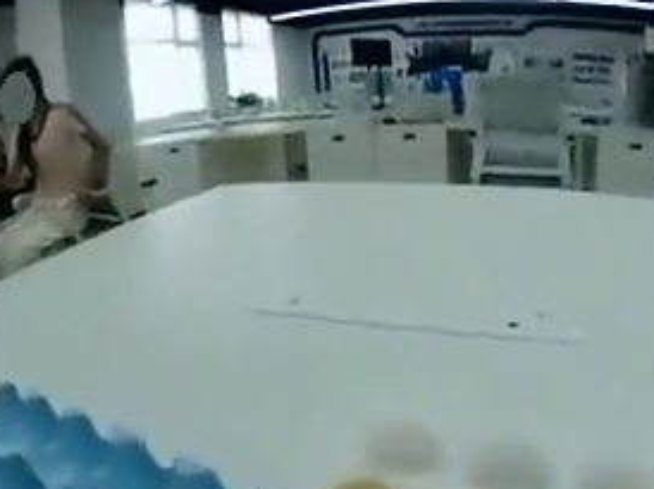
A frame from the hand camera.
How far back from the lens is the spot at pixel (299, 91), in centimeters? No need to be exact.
About 647 cm.
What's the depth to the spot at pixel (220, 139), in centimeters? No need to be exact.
About 331 cm.
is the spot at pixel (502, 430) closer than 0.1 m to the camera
No.
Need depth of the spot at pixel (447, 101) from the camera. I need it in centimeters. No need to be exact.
About 269 cm.
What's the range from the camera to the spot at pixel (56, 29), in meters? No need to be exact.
About 3.55 m.
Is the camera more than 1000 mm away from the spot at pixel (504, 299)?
No.
